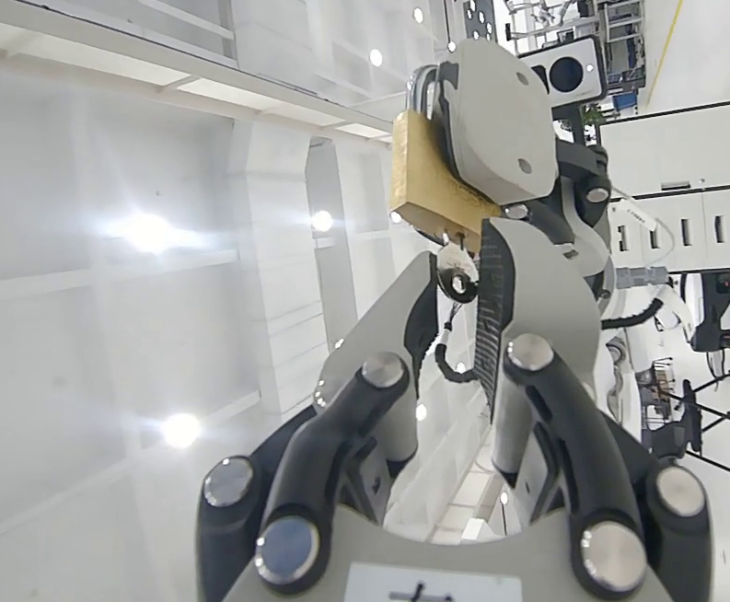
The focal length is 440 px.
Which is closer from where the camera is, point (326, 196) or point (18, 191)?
point (18, 191)

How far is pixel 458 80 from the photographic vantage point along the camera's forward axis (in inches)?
4.93

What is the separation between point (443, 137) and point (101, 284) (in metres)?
4.14

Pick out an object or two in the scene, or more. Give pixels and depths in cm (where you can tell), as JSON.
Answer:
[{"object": "padlock", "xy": [431, 174], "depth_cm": 12.5}, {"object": "small silver key", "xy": [460, 281]}]

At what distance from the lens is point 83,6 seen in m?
3.51

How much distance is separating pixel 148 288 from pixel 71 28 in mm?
1976

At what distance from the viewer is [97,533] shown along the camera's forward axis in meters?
3.71

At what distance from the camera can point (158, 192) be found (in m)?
3.90

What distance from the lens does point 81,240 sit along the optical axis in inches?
141.47

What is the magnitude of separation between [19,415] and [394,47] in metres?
5.49

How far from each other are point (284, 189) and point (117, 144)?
1.39 m

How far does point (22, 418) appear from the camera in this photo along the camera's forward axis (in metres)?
3.43

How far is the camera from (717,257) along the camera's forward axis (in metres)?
1.47

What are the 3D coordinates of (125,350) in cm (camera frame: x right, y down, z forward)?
(-191.9, 39.0, 389.0)

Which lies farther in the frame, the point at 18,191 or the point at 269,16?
the point at 269,16

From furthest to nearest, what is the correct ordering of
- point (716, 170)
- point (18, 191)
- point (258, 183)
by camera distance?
1. point (258, 183)
2. point (18, 191)
3. point (716, 170)

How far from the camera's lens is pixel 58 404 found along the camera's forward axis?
141.71 inches

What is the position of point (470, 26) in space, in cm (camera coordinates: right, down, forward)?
(160.7, -417.7, 604.1)
